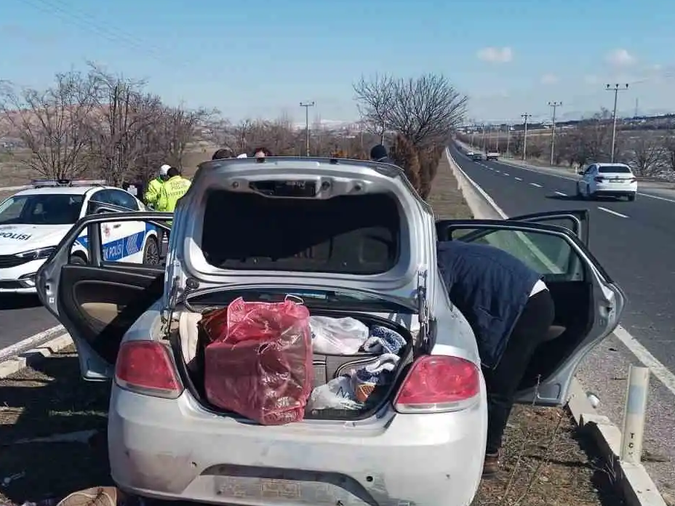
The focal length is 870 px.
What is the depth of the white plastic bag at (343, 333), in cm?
420.3
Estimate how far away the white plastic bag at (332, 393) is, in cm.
390.0
